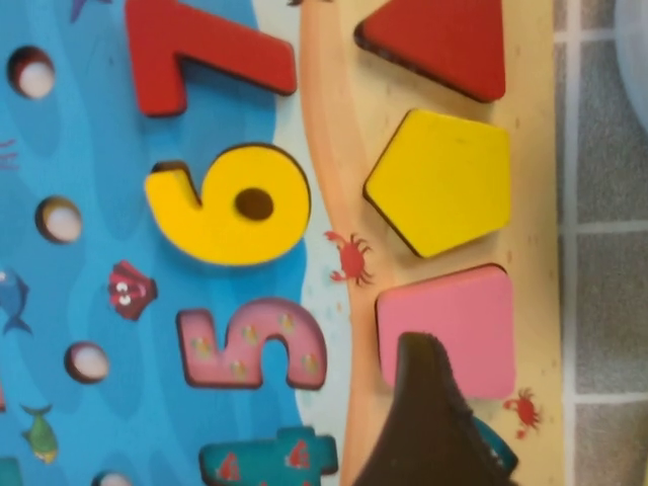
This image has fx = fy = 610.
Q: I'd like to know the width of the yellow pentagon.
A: 3.4 centimeters
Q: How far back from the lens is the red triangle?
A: 14.1 centimeters
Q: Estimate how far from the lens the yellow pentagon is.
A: 14.7 centimeters
